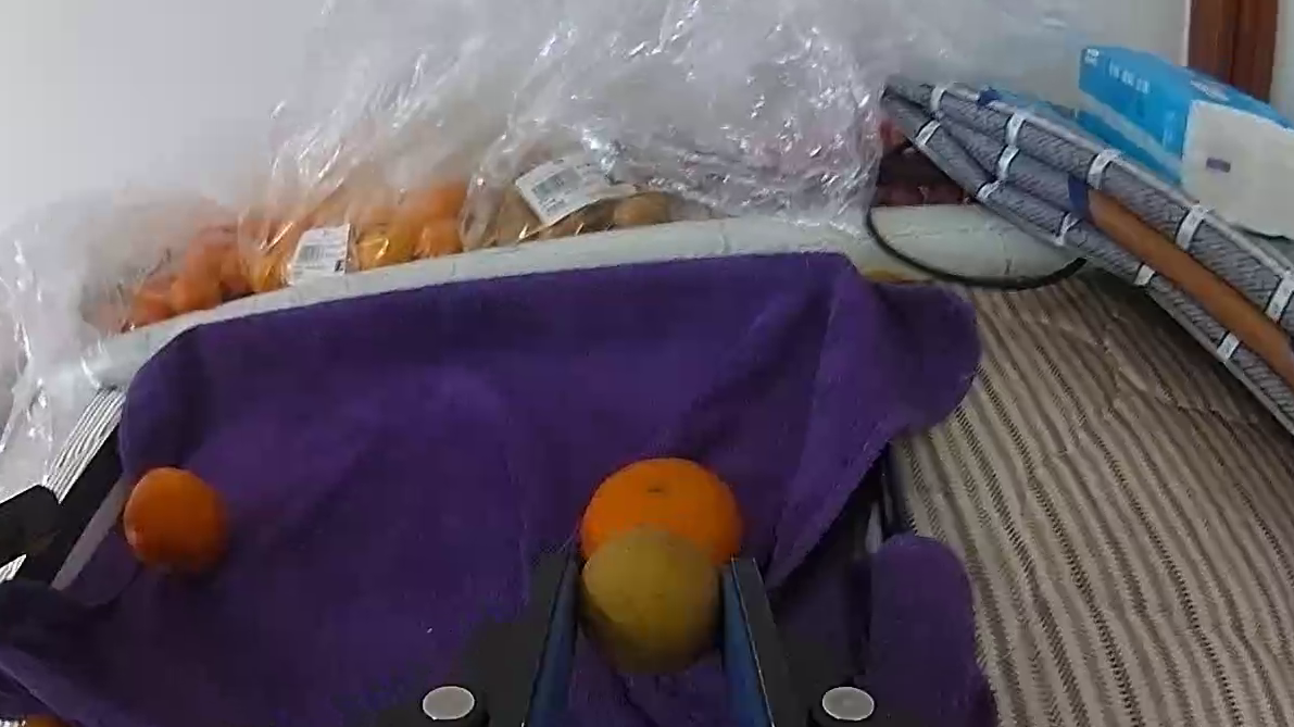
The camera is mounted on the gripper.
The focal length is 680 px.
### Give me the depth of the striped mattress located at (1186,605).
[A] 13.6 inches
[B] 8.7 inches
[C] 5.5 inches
C

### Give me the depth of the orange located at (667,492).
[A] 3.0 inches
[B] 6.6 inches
B

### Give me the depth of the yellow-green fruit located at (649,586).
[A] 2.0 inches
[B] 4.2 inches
B

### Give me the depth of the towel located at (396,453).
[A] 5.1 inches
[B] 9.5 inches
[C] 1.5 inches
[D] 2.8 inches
B

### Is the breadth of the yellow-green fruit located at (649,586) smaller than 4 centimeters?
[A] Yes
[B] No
A

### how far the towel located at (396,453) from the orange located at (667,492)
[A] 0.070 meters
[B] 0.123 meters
B

